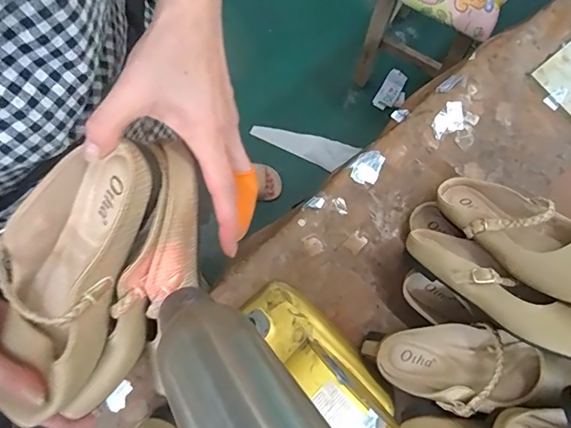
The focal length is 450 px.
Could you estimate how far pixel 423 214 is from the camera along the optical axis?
561 millimetres

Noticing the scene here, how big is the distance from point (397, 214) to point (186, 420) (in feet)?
1.43

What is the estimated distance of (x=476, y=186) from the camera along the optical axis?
1.721ft

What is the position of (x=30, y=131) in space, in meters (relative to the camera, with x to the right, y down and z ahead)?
(-0.144, -0.047, 0.264)

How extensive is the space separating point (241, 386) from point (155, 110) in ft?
0.59

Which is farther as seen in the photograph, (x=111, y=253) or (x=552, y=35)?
(x=552, y=35)

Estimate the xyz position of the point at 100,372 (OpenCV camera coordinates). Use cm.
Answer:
(-14.3, 12.3, 35.8)

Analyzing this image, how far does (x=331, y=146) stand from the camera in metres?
1.34

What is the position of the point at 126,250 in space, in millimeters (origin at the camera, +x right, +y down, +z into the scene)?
(-106, 25, 310)

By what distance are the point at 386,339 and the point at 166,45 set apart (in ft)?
1.20

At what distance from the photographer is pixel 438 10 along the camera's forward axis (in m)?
0.83

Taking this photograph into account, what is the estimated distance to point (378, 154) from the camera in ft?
1.96

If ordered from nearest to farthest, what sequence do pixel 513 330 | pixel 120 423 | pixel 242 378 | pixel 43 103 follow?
pixel 242 378
pixel 43 103
pixel 513 330
pixel 120 423

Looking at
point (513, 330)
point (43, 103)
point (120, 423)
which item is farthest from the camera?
point (120, 423)

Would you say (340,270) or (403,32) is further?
(403,32)

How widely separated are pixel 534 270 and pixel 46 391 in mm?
432

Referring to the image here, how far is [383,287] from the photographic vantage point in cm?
57.5

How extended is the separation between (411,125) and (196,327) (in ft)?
1.48

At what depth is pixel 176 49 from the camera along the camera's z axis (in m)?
0.29

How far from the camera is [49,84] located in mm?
260

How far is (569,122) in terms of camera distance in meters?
0.58

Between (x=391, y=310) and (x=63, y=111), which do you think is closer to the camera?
(x=63, y=111)

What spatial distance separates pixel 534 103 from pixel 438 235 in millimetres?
251
